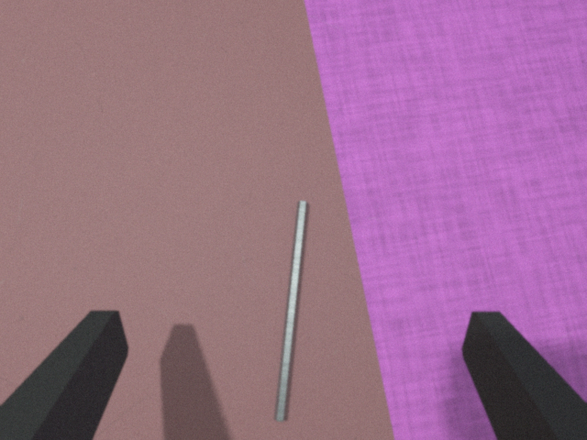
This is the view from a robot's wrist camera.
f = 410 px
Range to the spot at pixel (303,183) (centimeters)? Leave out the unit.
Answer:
14.1
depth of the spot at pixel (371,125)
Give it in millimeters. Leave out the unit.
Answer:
147
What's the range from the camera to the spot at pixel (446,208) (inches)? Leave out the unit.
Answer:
5.6
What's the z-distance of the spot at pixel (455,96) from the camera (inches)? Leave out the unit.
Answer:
6.0
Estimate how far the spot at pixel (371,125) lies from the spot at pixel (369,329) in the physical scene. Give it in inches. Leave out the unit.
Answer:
2.8
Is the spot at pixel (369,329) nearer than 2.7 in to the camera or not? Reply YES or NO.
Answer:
NO.
